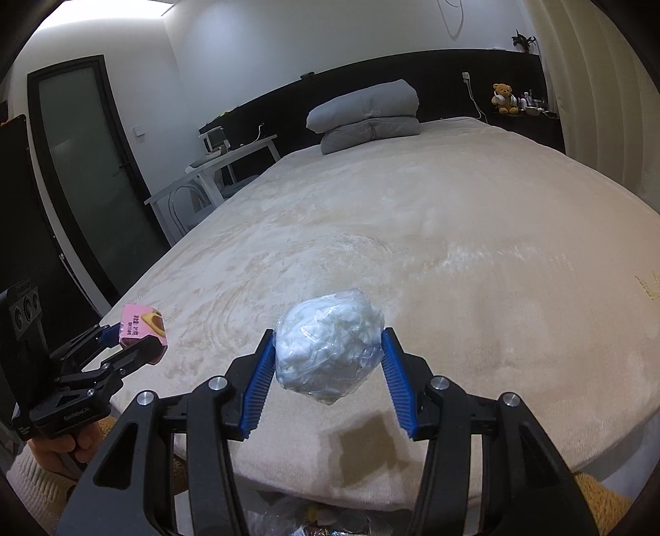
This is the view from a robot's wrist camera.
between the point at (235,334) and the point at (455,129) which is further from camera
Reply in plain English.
My answer is the point at (455,129).
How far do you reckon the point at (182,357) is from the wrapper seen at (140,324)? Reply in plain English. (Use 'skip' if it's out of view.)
Somewhere around 0.174 metres.
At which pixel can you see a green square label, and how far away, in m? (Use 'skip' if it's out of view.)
skip
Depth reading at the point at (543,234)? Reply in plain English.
The camera is 0.270 metres from the point at (543,234).
